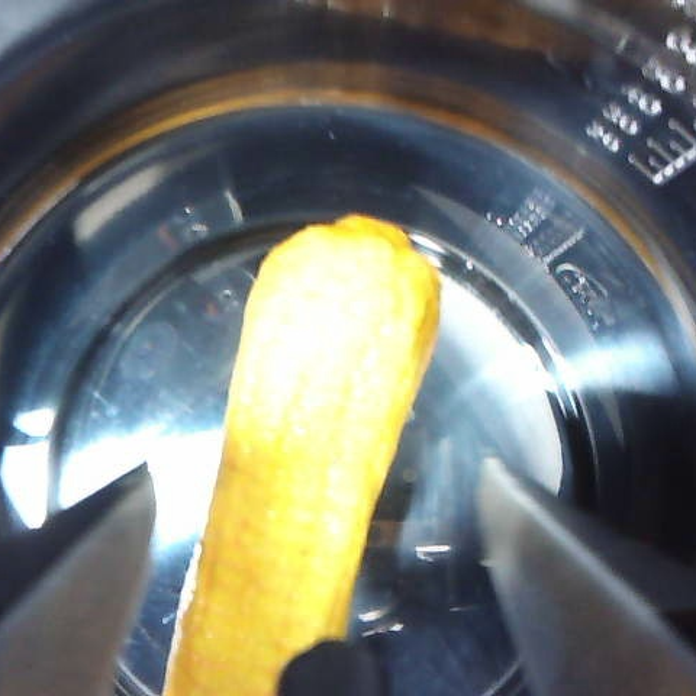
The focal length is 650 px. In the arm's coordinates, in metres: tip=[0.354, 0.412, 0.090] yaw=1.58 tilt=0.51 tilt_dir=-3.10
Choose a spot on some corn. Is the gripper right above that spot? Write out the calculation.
Corn: at (326, 480)
Going straight down, the gripper lands at: (321, 472)
Offset right in the image ≈ 0.002 m
Offset up in the image ≈ 0.000 m
Image right, in the arm's axes = (cos(yaw), sin(yaw)) = (cos(1.58), sin(1.58)) = (-0.009, 1.000)
Image up, in the arm's axes = (-sin(yaw), cos(yaw)) = (-1.000, -0.009)
Move = offset right · image right + offset up · image up = 0.002 · (-0.009, 1.000) + 0.000 · (-1.000, -0.009) = (0.000, 0.002) m
Target = tip + move = (0.354, 0.412) + (0.000, 0.002) = (0.354, 0.414) m
Distance to move = √(0.000² + 0.002²) = 0.002 m
Lined up (within 0.02 m)? 0.002 < 0.02, so yes
